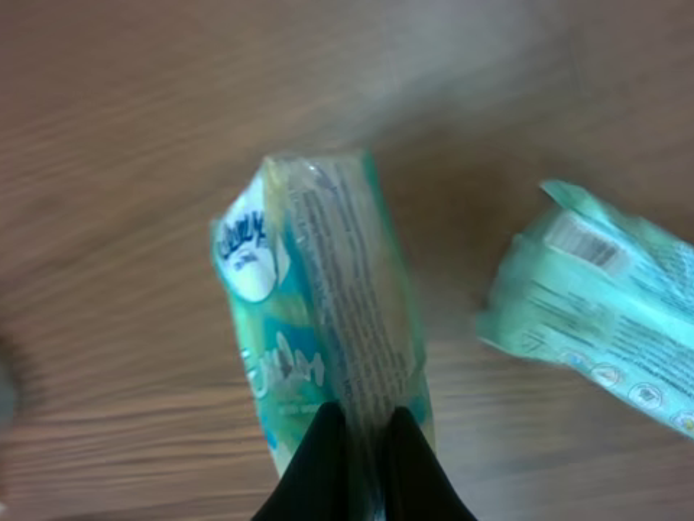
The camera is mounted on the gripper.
| which nearer the spot at x=398, y=424 or the spot at x=596, y=81 | the spot at x=398, y=424 |
| how much farther the spot at x=162, y=258 is than the spot at x=203, y=26 | 3.6 centimeters |
| depth to the spot at x=648, y=204 | 19.0 centimeters |
| measured depth of the spot at x=642, y=178 | 18.8 centimeters |
| the spot at x=310, y=226 depth from viewpoint | 9.8 centimeters |
